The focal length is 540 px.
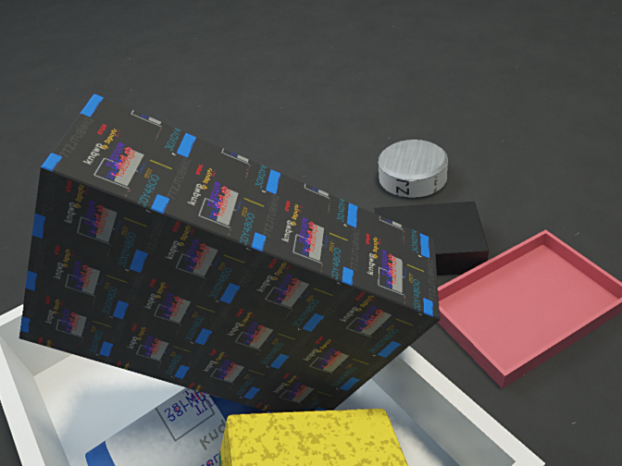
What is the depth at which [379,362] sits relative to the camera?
13.34 inches

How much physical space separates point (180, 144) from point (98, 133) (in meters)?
0.042

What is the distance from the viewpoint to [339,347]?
1.085 ft

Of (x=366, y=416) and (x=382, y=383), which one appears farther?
(x=382, y=383)

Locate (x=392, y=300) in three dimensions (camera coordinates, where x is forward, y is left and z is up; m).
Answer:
(0.293, -0.045, -0.037)

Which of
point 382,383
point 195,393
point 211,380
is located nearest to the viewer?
point 211,380

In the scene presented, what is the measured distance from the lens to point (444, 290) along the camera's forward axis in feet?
1.691

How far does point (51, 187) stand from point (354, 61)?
2.571 ft

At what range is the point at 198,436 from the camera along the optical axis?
0.387 meters

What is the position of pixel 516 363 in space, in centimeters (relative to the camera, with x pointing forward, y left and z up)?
(45.9, -17.8, -11.4)

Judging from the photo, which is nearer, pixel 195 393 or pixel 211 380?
pixel 211 380

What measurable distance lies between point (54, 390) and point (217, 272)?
308 millimetres

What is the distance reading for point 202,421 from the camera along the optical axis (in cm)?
39.1

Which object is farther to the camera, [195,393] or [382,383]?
[382,383]

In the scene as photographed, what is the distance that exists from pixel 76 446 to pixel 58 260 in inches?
9.32

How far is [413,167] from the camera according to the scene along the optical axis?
0.637 metres

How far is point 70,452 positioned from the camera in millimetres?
454

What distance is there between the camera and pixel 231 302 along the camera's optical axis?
309 mm

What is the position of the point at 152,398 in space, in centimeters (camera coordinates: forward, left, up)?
(48.3, 14.0, -14.7)

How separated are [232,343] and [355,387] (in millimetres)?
91

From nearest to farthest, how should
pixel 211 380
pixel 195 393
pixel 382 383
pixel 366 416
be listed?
pixel 366 416 < pixel 211 380 < pixel 195 393 < pixel 382 383

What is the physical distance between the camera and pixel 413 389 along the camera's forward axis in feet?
1.326

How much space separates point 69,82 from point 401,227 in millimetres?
911
